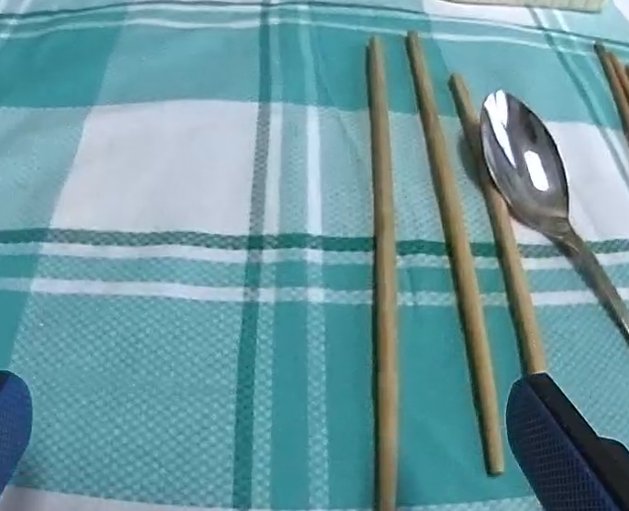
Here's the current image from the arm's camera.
what is distance of the large spoon located at x=525, y=158 to the camera
I need it in mm.
Looks like 219 mm.
Who is nearer to the camera, pixel x=499, y=63 or the teal plaid cloth located at x=104, y=158?
The teal plaid cloth located at x=104, y=158 is nearer the lens.
Pixel x=181, y=487 further away than pixel x=559, y=219?
no
which of pixel x=77, y=308 and pixel x=366, y=147 does the camera see from farther away
Pixel x=366, y=147 is more distant.
What's the distance to pixel x=107, y=355 from the camera position, in mm?
It's 173 mm away.
Depth of pixel x=0, y=315 from the viewer, in mm?
I'd estimate 176 mm.
distance from the teal plaid cloth located at x=104, y=158 to the large spoon located at x=525, y=158, in mm?
~173 mm
